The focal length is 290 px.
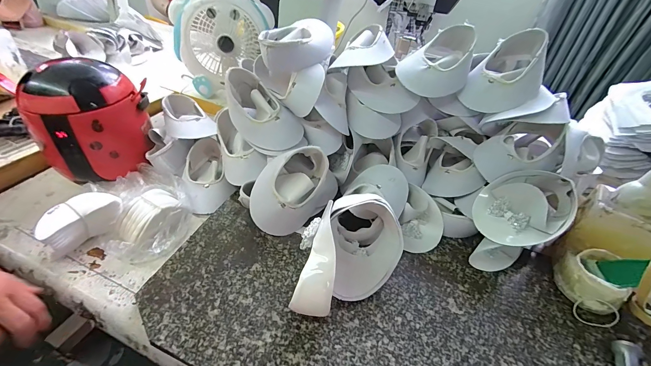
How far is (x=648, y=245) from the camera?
0.413 metres

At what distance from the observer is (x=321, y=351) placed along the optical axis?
1.214 ft

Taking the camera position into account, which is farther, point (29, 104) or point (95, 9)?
point (95, 9)

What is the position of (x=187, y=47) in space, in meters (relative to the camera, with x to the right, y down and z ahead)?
(-0.347, -0.341, 0.733)

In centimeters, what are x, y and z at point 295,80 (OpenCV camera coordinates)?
(-5.2, -17.5, 50.0)

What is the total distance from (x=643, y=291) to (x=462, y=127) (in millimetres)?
344

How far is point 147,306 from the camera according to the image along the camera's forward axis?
0.391 meters

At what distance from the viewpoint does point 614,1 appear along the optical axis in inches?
53.80

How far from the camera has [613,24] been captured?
141.3 centimetres

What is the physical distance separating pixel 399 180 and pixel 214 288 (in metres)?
0.339

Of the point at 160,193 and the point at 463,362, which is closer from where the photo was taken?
the point at 463,362

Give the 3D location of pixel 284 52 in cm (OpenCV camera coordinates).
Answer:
(-6.6, -20.9, 46.8)

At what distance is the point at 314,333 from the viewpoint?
1.265 feet

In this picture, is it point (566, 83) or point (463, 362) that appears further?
point (566, 83)

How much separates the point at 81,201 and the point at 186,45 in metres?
0.467

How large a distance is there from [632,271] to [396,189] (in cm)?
33.1

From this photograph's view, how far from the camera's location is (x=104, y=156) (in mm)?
526

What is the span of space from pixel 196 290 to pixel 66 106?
365mm

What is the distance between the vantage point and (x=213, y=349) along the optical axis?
362mm

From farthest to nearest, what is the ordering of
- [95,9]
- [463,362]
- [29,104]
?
1. [95,9]
2. [29,104]
3. [463,362]

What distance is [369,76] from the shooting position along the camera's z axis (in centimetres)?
53.4

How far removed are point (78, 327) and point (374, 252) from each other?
3.312 feet

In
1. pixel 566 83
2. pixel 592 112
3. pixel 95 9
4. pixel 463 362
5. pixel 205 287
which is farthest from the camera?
pixel 566 83
